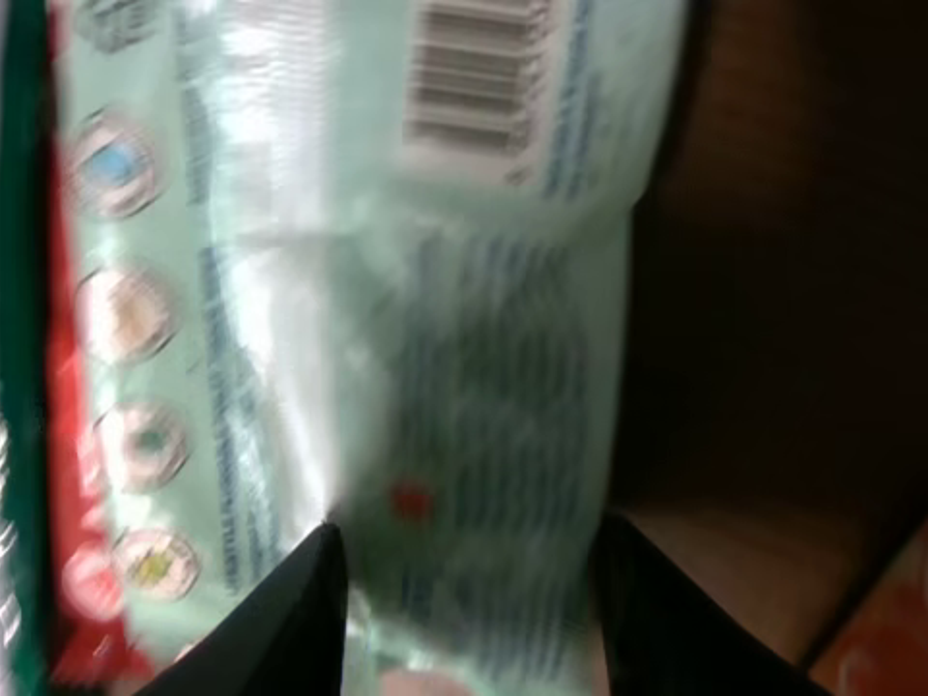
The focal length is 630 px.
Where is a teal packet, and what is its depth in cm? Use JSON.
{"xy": [358, 167], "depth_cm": 9.0}
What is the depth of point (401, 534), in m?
0.10
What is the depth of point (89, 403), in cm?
10.5
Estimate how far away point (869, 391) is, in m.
0.10
